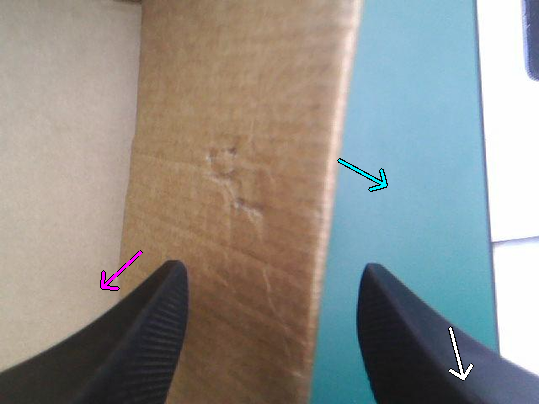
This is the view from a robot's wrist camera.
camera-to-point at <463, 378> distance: 3 inches
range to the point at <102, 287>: 8 inches
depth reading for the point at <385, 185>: 8 inches
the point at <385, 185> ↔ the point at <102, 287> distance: 6 inches
